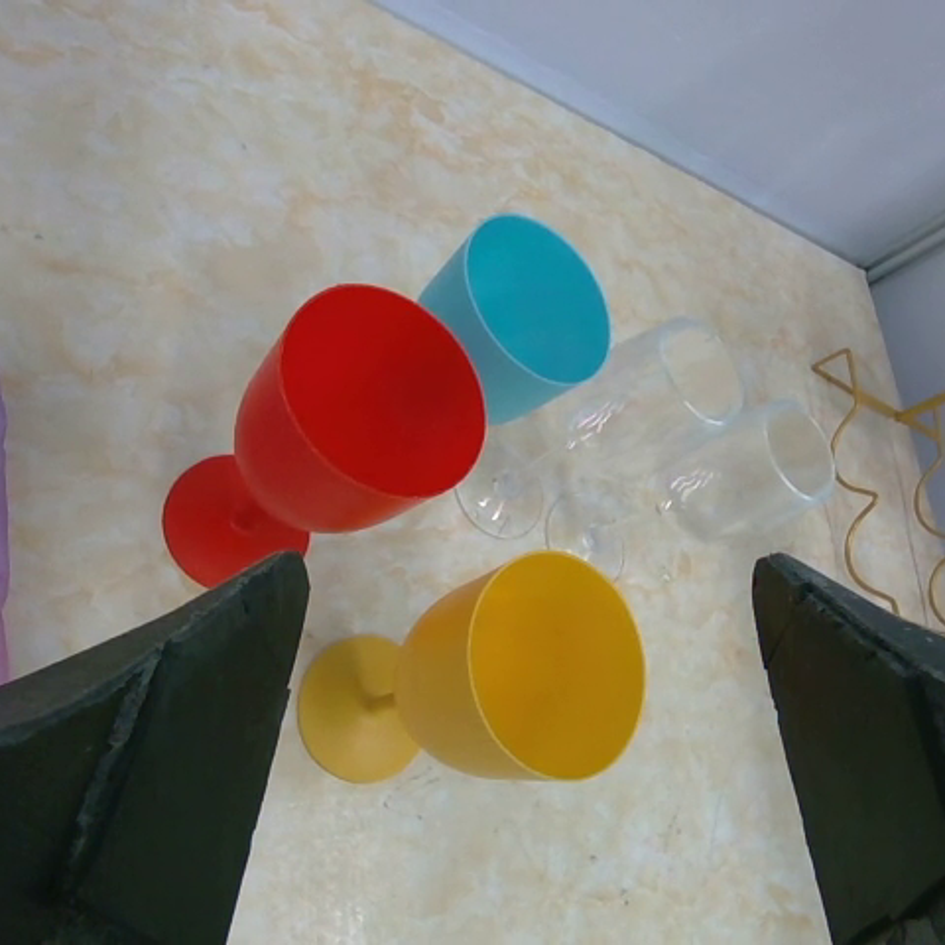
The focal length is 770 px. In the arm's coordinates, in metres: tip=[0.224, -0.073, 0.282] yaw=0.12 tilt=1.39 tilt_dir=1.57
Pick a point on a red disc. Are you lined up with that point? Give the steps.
Red disc: pixel (221, 532)
Where the gripper would land, going straight down: (199, 743)
Gap right in the picture ≈ -0.010 m (measured in the arm's xy plane; from this camera angle, the point appears right of the landing spot)
Gap up in the picture ≈ 0.098 m
Picture right, in the arm's axes = (cos(yaw), sin(yaw)) = (cos(0.12), sin(0.12)) = (0.993, 0.120)
Picture up, in the arm's axes = (-sin(yaw), cos(yaw)) = (-0.120, 0.993)
Move = gap right · picture right + gap up · picture up = -0.010 · (0.993, 0.120) + 0.098 · (-0.120, 0.993) = (-0.022, 0.096) m
Target = tip + move = (0.224, -0.073) + (-0.022, 0.096) = (0.202, 0.023) m
Distance to move = √((-0.022)² + 0.096²) = 0.098 m
Lined up (within 0.02 m)? 0.098 ≥ 0.02, so no
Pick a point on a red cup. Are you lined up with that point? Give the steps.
Red cup: pixel (361, 422)
Where the gripper would land, going straight down: (199, 743)
Gap right in the picture ≈ 0.018 m
Gap up in the picture ≈ 0.120 m
Picture right, in the arm's axes = (cos(yaw), sin(yaw)) = (cos(0.12), sin(0.12)) = (0.993, 0.120)
Picture up, in the arm's axes = (-sin(yaw), cos(yaw)) = (-0.120, 0.993)
Move = gap right · picture right + gap up · picture up = 0.018 · (0.993, 0.120) + 0.120 · (-0.120, 0.993) = (0.003, 0.121) m
Target = tip + move = (0.224, -0.073) + (0.003, 0.121) = (0.227, 0.048) m
Distance to move = √(0.003² + 0.121²) = 0.121 m
Lined up (within 0.02 m)? 0.121 ≥ 0.02, so no
